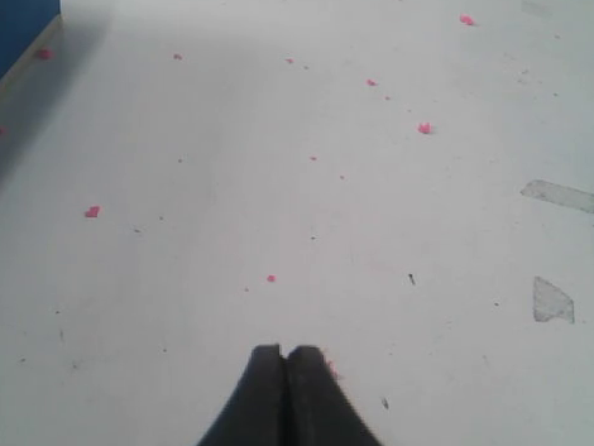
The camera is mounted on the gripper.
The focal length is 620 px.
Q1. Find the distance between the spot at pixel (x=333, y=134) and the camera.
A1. Its depth is about 39.5 cm.

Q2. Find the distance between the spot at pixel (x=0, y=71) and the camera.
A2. Its depth is about 36.4 cm.

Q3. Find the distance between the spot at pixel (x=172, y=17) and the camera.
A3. Its depth is about 47.1 cm.

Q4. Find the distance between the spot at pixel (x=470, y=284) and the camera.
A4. Its depth is about 32.1 cm.

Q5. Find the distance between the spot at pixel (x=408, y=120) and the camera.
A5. Its depth is about 42.1 cm.

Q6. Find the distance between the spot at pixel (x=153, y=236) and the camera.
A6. Its depth is about 30.8 cm.

